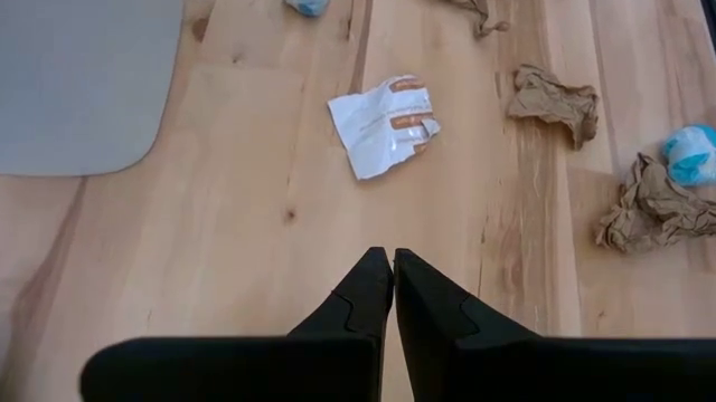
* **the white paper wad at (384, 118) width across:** 7.6 centimetres
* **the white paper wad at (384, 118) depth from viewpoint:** 27.1 centimetres
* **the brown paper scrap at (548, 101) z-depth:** 30.8 centimetres
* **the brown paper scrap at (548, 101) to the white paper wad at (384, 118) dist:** 15.0 centimetres
